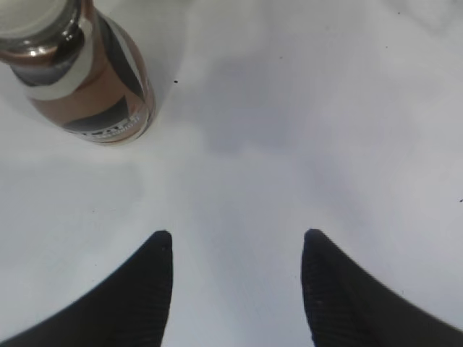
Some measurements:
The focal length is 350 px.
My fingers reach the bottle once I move 6 cm left, 6 cm up and 3 cm forward.
